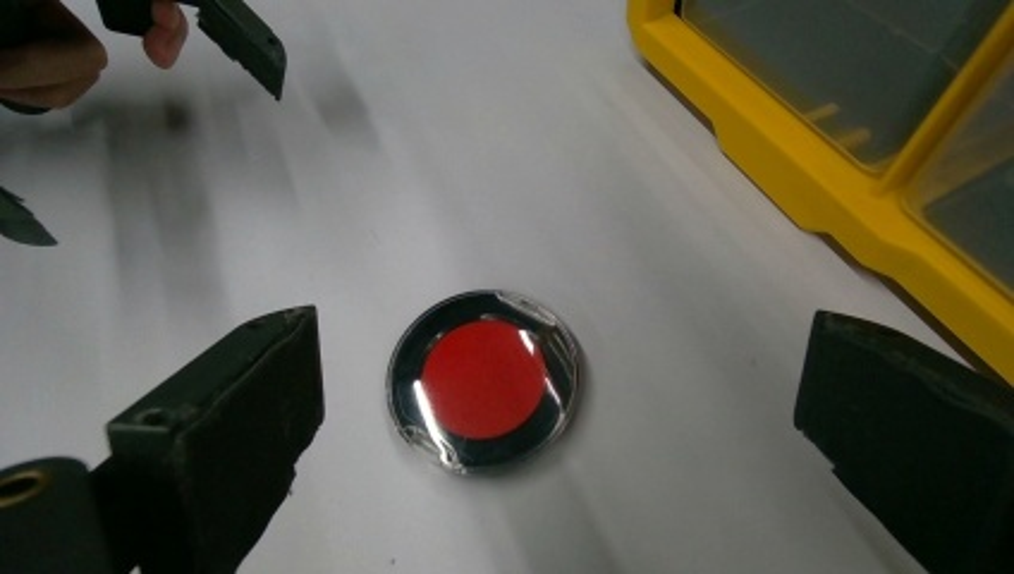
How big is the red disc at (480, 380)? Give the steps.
True span ≈ 3.9 cm
Edge pixels: (427, 398), (542, 360)
Span in pixels = √((542 - 427)² + (398 - 360)²) = 121 px
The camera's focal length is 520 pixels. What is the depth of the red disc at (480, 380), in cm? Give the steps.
Depth = focal length · true span / span in pixels = 520 · 3.9 / 121 = 16.8 cm
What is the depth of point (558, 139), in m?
0.229
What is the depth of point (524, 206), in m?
0.211
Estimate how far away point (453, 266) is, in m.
0.200
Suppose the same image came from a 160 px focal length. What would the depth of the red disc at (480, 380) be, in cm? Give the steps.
Depth = focal length · true span / span in pixels = 160 · 3.9 / 121 = 5.2 cm
